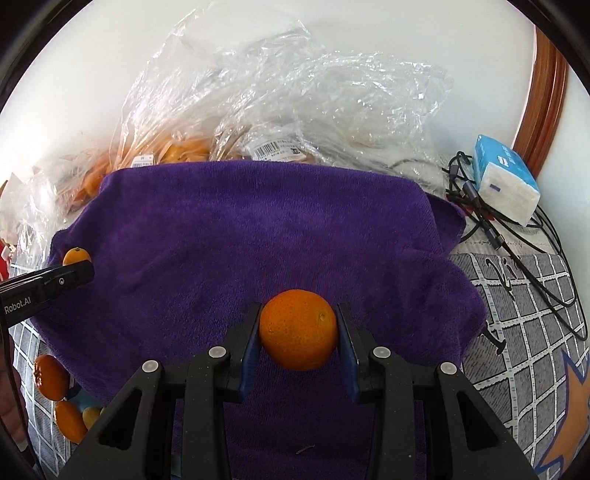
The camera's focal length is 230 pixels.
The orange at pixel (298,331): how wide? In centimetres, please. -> 3.4cm
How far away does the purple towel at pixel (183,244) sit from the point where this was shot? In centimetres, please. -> 17.1cm
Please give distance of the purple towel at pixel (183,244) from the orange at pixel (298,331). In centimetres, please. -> 13.1cm
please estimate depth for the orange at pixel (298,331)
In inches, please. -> 3.5in
